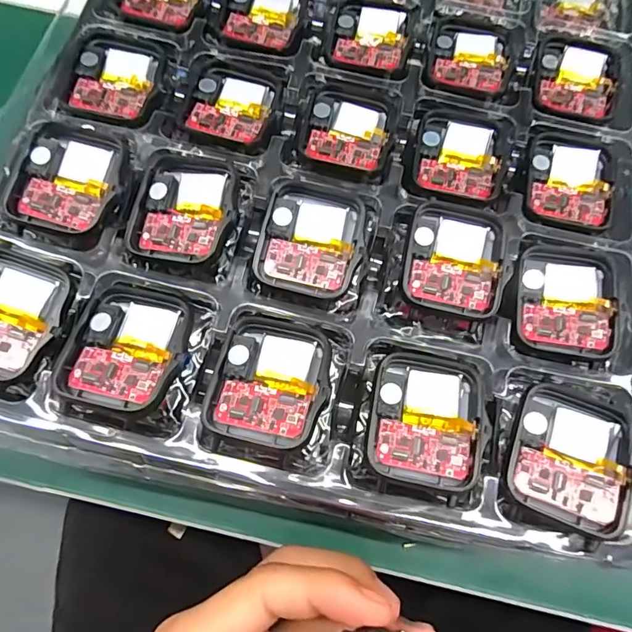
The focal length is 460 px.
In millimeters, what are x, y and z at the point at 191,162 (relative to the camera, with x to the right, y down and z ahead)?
(-51, -62, 185)

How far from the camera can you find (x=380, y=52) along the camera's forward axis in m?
0.209

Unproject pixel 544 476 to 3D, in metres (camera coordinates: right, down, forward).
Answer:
(0.073, 0.052, 0.147)

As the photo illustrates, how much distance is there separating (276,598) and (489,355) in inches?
4.61

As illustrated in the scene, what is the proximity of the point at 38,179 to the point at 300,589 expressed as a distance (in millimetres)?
179

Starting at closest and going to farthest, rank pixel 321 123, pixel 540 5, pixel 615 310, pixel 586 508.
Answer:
pixel 586 508, pixel 615 310, pixel 321 123, pixel 540 5

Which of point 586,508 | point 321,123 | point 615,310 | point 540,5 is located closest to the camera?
point 586,508

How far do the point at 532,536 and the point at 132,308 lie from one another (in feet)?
0.504

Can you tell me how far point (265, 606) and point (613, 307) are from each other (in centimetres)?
16.5

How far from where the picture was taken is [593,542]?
0.140 metres

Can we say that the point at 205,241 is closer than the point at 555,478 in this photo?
No

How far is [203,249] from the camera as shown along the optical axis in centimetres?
16.9

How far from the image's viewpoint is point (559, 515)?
0.143 meters

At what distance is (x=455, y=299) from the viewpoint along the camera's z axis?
0.554 feet

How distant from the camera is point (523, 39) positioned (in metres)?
0.213

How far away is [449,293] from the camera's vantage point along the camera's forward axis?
169 mm

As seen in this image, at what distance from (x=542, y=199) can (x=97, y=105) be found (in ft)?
0.624

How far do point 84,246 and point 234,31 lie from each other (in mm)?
123

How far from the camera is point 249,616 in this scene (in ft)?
0.521

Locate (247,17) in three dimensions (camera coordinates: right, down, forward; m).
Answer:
(-0.032, -0.140, 0.214)

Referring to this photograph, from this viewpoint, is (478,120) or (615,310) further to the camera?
(478,120)

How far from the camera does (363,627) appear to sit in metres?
0.149
